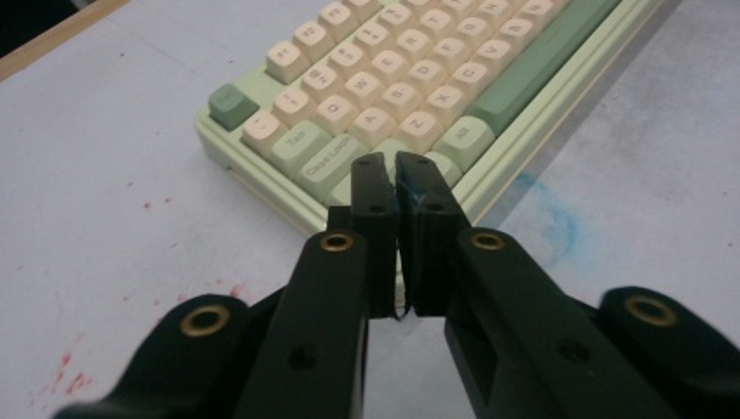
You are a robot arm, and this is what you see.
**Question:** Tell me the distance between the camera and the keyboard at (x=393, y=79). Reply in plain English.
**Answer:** I'd estimate 7.2 inches.

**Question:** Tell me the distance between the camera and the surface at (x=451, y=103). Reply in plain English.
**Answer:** I'd estimate 6.5 inches.

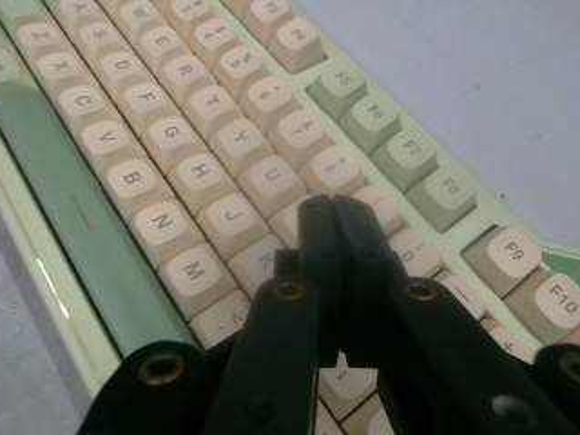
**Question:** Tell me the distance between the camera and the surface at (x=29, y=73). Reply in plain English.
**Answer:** I'd estimate 5.8 inches.

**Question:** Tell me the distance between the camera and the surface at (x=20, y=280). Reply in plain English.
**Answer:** I'd estimate 5.3 inches.

